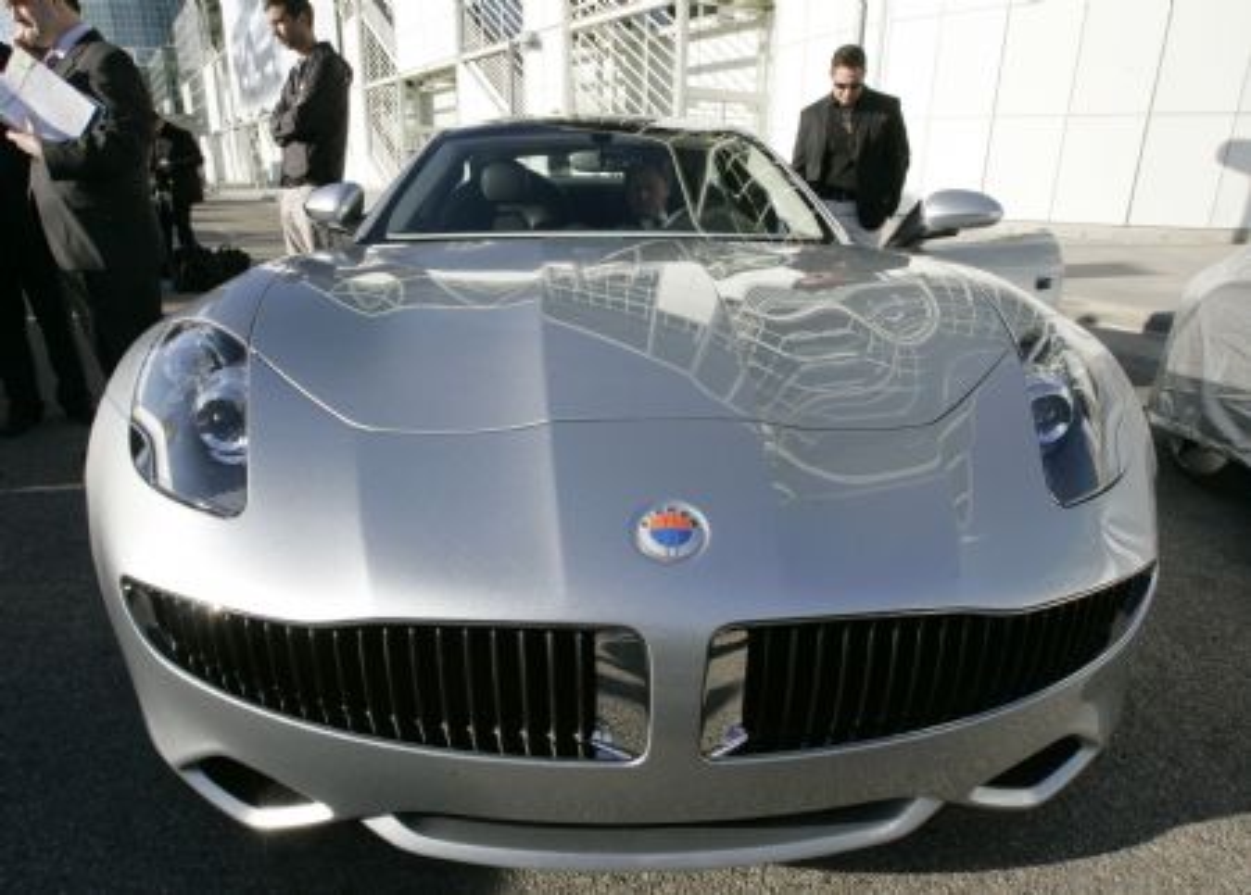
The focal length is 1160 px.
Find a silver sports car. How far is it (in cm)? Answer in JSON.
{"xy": [621, 512], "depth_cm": 180.6}
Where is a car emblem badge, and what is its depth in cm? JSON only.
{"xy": [671, 532], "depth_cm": 177.7}
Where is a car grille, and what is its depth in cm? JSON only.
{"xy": [418, 676], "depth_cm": 175.7}
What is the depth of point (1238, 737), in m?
2.512
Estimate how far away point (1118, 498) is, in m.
2.032
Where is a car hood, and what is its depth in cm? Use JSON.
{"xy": [629, 334], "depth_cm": 224.6}
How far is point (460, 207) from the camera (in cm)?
325.6
